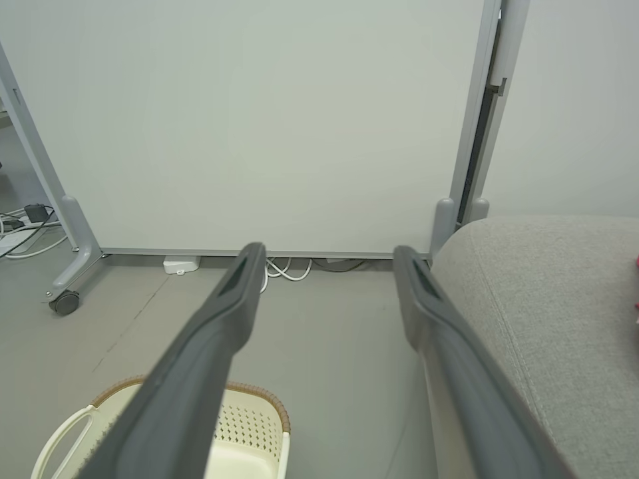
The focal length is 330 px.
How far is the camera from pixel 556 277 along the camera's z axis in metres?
0.34

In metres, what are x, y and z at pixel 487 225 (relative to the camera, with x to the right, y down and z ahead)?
(0.247, -0.020, 0.466)

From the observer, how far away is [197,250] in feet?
2.98

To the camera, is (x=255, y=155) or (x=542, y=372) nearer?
(x=542, y=372)

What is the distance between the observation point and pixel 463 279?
0.41m

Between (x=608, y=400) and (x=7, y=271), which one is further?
(x=7, y=271)

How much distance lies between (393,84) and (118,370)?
81.2cm

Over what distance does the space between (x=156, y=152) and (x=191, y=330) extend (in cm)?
79.3

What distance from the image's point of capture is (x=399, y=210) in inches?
30.73

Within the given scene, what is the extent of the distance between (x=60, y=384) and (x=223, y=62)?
72.8 centimetres

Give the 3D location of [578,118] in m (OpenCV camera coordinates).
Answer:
(0.523, -0.244, 0.617)

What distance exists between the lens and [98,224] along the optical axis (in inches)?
35.07

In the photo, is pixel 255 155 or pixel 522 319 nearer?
pixel 522 319

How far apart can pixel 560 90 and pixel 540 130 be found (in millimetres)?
80

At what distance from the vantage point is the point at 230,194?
0.80m

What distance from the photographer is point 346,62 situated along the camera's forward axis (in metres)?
0.61

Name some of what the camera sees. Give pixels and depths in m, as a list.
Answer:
- seat (547, 320): 0.297 m

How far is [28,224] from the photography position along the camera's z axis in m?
1.19
